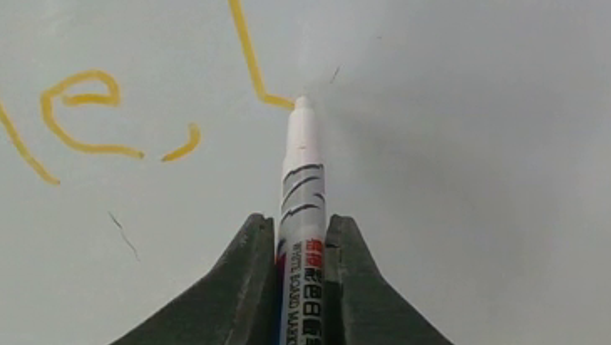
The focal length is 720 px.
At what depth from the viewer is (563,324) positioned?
0.800 feet

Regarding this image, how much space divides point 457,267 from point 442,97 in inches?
2.45

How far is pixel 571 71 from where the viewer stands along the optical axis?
192 mm

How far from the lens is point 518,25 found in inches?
7.30

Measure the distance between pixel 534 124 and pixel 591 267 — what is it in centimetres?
5.9

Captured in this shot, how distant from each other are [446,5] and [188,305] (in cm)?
11.8

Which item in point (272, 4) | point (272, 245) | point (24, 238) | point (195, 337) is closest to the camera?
point (195, 337)

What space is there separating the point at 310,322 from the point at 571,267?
0.15 m

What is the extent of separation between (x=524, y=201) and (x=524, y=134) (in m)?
0.02

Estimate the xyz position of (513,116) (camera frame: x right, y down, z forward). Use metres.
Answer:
(0.059, -0.016, 0.200)

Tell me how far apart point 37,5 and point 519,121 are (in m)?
0.14

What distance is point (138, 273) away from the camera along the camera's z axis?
24.0 centimetres

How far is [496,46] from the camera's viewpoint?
0.620 feet

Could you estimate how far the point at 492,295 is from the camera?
0.781ft

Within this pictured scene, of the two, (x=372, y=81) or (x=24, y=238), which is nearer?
(x=372, y=81)

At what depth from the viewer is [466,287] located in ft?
0.78

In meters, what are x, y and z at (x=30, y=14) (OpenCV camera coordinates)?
(-0.072, -0.042, 0.191)

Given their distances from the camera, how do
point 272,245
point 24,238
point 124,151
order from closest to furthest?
point 272,245 < point 124,151 < point 24,238

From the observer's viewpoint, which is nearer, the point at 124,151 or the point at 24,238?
the point at 124,151

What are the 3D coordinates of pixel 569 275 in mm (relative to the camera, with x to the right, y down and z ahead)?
(86, 33, 232)

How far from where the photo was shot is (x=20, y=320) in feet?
0.84

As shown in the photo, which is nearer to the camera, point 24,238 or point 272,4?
point 272,4

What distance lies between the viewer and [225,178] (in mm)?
217
